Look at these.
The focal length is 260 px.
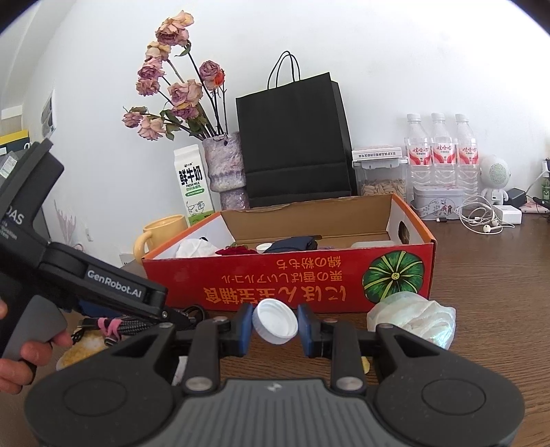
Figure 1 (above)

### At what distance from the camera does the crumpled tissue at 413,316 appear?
14.1 centimetres

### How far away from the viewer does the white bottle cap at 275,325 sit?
12.2 centimetres

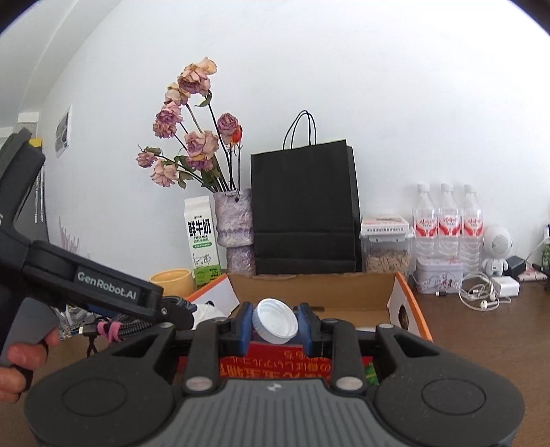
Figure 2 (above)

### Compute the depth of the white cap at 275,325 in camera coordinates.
12.3 centimetres

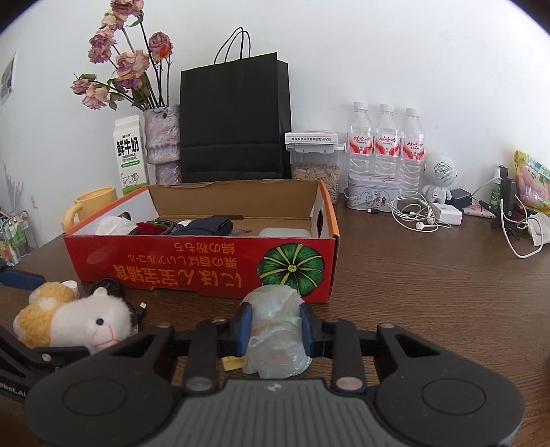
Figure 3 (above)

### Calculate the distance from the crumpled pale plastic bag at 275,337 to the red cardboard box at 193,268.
14.5 centimetres

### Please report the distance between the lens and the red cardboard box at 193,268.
23.9 centimetres

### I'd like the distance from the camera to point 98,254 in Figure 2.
128.9 centimetres

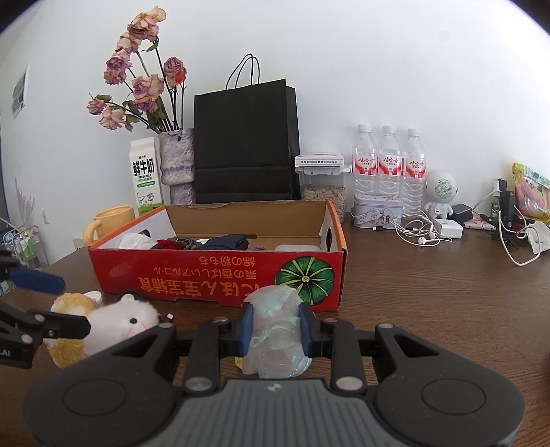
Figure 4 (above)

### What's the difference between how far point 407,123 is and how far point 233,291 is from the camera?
25.3 centimetres

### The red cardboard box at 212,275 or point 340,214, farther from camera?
point 340,214

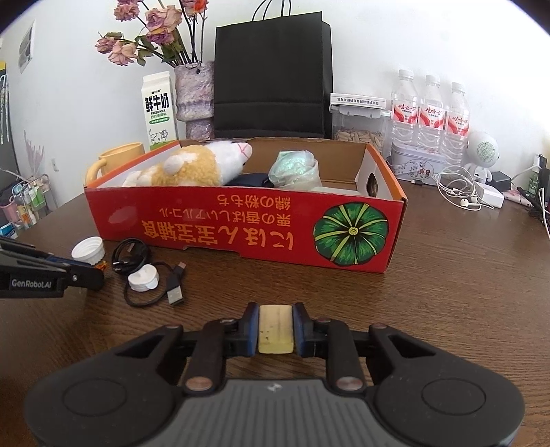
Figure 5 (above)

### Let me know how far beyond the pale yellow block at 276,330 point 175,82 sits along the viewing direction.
37.9 centimetres

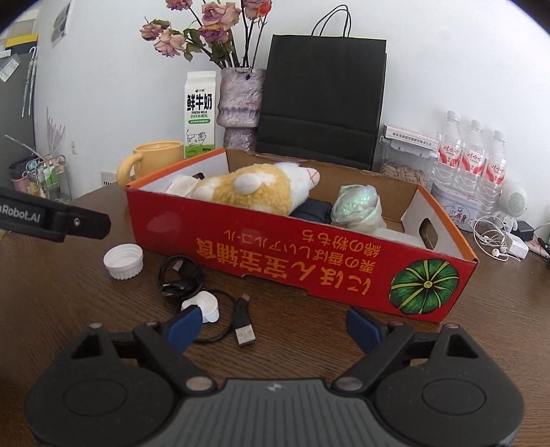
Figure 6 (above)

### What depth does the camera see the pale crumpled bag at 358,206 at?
26.8 centimetres

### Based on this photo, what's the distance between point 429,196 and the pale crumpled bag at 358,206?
12.5 centimetres

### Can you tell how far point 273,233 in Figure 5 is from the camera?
21.2 centimetres

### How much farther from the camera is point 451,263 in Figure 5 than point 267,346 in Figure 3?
10.4 centimetres

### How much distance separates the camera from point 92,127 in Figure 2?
112.1 centimetres

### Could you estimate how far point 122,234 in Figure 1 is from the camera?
116.4 centimetres

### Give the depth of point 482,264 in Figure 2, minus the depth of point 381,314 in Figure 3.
25.2 centimetres

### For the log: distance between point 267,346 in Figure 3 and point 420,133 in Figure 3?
57.1 centimetres

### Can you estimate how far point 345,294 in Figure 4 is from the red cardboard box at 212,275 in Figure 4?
15.6 centimetres

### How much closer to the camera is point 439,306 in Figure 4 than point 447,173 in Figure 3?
20.9 centimetres

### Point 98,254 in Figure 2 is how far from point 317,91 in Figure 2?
145.2 centimetres

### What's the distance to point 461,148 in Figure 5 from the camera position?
41.8 centimetres

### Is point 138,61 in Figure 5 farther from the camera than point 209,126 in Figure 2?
no

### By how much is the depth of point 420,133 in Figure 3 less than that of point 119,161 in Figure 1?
51.1 centimetres

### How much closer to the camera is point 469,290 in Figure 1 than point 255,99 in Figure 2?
45.6 centimetres

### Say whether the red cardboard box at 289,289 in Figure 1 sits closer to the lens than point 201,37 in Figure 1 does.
yes

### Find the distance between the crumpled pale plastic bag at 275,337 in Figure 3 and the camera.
11.9 centimetres

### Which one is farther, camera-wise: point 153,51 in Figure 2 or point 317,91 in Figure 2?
point 153,51 in Figure 2

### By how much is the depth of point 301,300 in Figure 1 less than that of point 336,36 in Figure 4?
23.1 centimetres

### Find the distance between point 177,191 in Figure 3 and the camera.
44.3 centimetres

